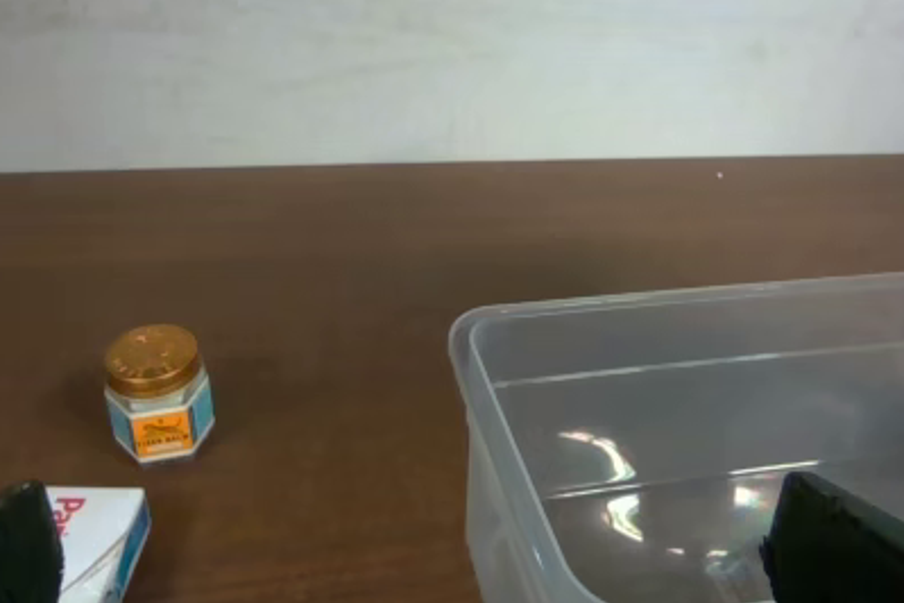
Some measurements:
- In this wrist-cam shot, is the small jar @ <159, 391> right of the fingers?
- nope
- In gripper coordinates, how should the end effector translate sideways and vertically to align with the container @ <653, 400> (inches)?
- 3.7 inches to the right and 4.3 inches down
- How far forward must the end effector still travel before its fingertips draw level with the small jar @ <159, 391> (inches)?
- 7.0 inches
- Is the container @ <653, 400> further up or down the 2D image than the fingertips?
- up
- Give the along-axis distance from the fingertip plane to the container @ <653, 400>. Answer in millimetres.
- 170 millimetres
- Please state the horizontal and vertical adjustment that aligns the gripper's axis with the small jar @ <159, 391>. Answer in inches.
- 4.3 inches to the left and 4.4 inches down
